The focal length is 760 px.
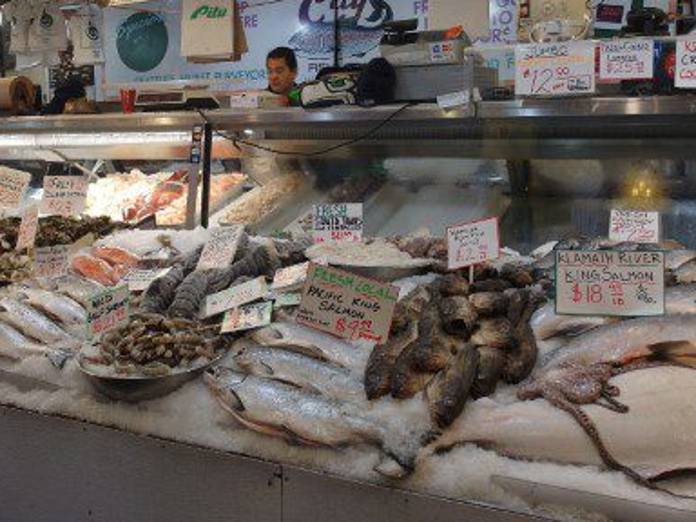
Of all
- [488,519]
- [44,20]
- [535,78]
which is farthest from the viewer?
[44,20]

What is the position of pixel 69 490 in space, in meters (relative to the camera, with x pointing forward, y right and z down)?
(2.59, -0.96, 0.78)

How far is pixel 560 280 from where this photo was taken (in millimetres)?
2460

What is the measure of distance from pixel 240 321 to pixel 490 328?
34.1 inches

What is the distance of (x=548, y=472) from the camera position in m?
2.04

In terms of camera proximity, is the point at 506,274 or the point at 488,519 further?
the point at 506,274

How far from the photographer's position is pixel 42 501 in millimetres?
2660

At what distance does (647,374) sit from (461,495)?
0.59m

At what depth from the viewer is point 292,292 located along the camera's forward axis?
114 inches

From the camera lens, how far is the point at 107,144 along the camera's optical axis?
503cm

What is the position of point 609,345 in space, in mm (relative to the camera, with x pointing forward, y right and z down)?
(2273, 745, 236)

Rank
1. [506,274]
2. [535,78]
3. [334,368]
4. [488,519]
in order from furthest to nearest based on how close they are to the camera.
[535,78]
[506,274]
[334,368]
[488,519]

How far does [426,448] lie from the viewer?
2112 mm

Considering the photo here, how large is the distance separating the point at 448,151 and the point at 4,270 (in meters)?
2.64

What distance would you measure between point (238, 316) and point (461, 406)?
3.12 ft

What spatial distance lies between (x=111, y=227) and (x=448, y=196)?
79.3 inches

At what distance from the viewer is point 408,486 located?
6.90 ft

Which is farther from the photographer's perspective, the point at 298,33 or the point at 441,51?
the point at 298,33

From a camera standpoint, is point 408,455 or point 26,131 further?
point 26,131

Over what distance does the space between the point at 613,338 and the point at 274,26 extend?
9364mm

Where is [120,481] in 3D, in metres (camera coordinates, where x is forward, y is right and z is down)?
(2.49, -0.75, 0.72)

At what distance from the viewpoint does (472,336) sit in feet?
8.15

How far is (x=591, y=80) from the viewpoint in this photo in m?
3.60
